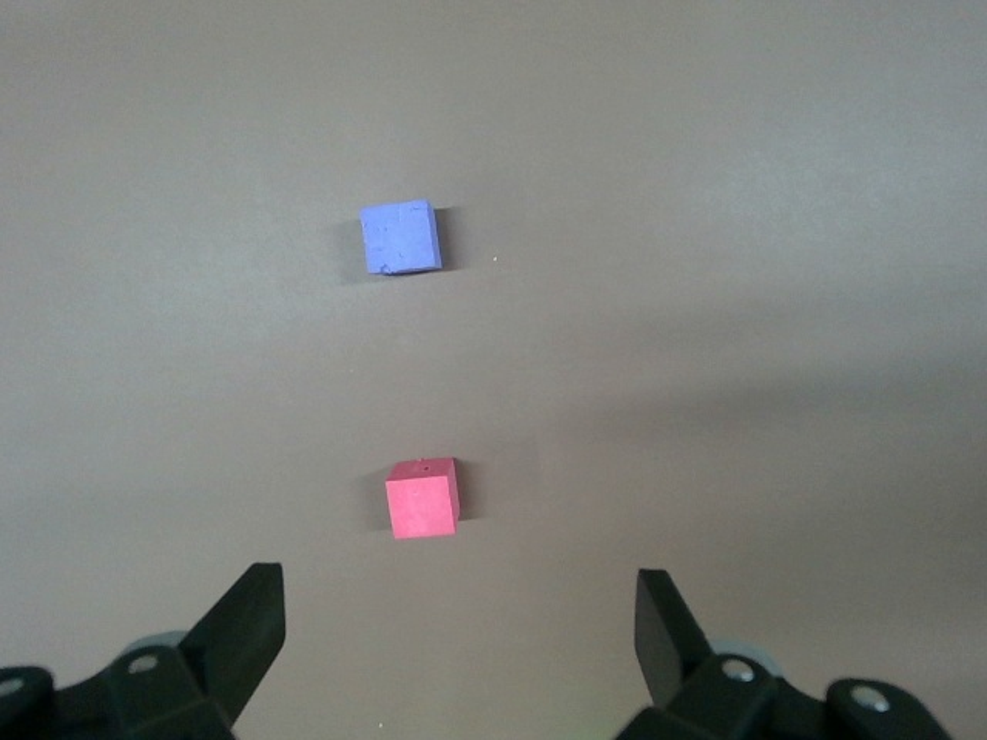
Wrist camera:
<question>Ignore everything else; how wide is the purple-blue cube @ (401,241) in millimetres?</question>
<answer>68 mm</answer>
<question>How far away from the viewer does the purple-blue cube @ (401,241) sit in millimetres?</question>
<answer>529 mm</answer>
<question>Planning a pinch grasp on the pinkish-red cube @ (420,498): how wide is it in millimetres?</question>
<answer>68 mm</answer>
